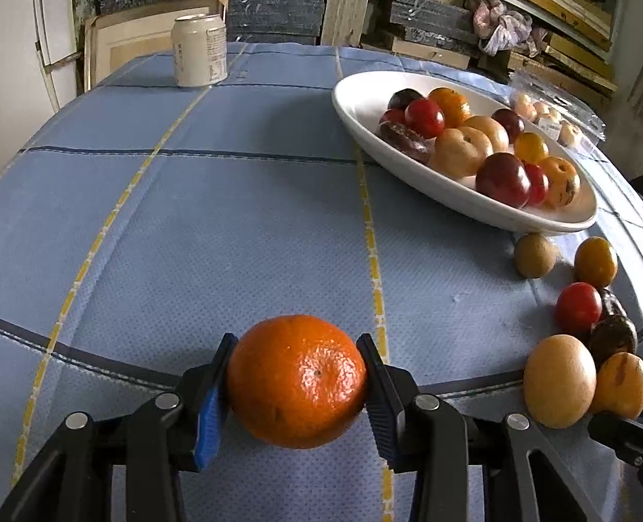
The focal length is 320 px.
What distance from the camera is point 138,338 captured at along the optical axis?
0.119 metres

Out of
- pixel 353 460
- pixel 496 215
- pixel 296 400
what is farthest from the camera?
pixel 496 215

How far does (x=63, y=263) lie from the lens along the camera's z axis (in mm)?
135

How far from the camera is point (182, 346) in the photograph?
0.121m

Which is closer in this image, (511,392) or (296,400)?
(296,400)

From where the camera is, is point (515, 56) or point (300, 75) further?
point (515, 56)

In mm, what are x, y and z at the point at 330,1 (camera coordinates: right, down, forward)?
(58, -1009, 927)

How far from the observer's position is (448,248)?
0.581 feet

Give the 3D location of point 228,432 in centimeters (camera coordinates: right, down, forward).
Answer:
(-3.3, 6.4, 10.2)

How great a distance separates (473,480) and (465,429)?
64 millimetres

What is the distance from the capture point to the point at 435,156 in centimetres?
21.2

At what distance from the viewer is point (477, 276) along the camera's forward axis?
16.6 centimetres

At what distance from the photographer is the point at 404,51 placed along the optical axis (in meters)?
1.036

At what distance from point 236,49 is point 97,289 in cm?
47.9

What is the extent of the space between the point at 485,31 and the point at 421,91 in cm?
107.8

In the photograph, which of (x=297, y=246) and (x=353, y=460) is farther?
(x=297, y=246)

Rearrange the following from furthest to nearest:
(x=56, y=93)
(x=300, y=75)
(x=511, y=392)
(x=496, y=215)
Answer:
(x=56, y=93)
(x=300, y=75)
(x=496, y=215)
(x=511, y=392)

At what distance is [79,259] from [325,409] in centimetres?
15.4

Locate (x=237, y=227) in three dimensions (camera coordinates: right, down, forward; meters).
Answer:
(-0.046, -0.018, 0.168)

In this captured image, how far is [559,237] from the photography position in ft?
0.669

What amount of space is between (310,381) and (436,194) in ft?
0.441

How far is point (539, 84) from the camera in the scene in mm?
370

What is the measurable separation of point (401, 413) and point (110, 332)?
0.410ft
